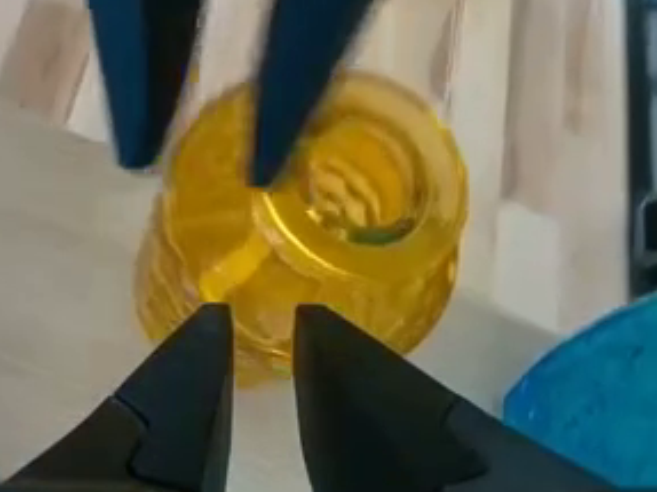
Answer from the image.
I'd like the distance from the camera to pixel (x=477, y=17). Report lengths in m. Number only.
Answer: 0.530
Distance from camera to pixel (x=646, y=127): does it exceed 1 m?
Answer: Nope
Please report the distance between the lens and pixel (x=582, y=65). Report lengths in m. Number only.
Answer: 0.555
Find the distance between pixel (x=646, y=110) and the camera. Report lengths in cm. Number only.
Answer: 56.5
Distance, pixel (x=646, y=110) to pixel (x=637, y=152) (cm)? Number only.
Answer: 3.8
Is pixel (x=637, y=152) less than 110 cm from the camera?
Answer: Yep
